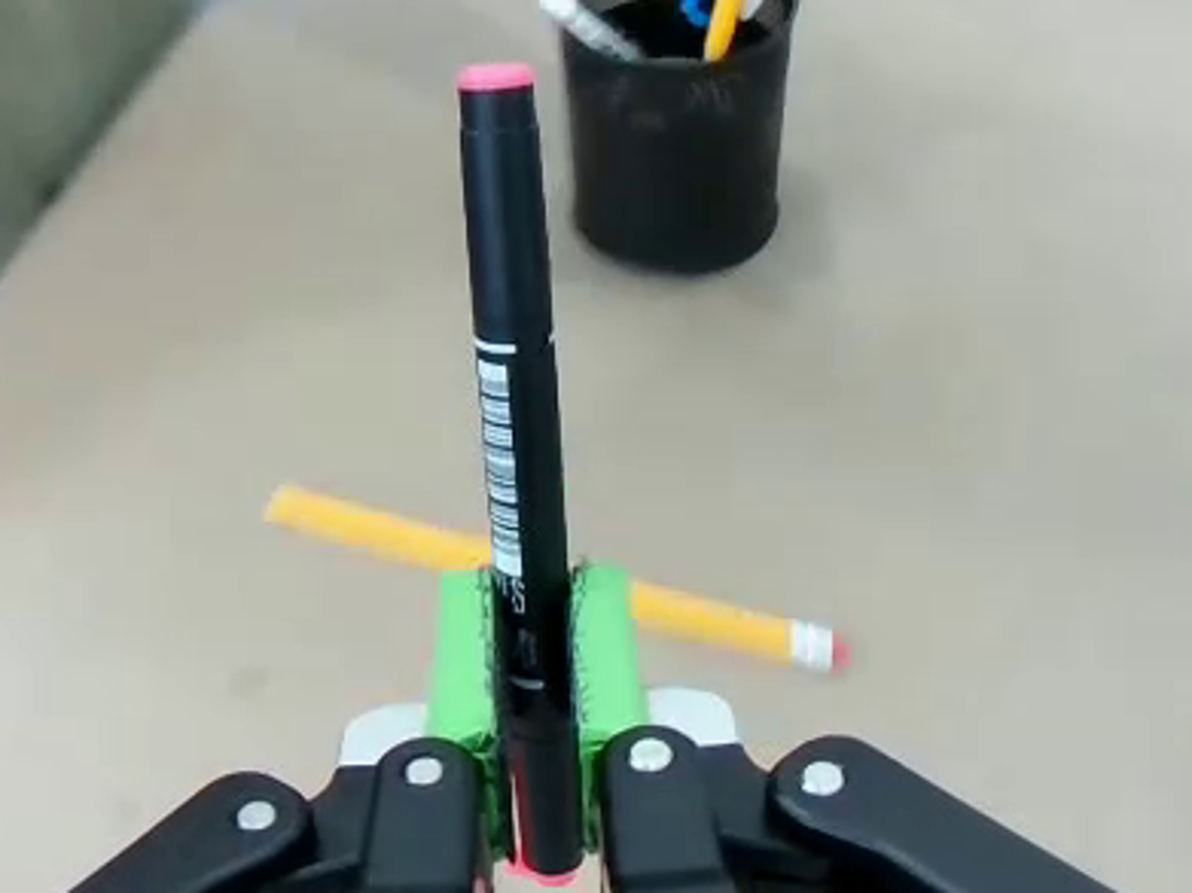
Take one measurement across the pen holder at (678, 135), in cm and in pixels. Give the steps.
Actual span ≈ 7.3 cm
Edge pixels: (568, 103), (781, 103)
Apparent span = 781 − 568 = 213 px
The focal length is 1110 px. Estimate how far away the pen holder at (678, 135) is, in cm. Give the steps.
Depth = focal length × actual span / apparent span = 1110 × 7.3 / 213 = 38.0 cm
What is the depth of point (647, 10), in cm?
38.7
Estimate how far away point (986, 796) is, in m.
0.268
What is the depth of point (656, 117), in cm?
35.0
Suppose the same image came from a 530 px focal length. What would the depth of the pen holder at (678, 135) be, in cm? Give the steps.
Depth = focal length × actual span / apparent span = 530 × 7.3 / 213 = 18.2 cm
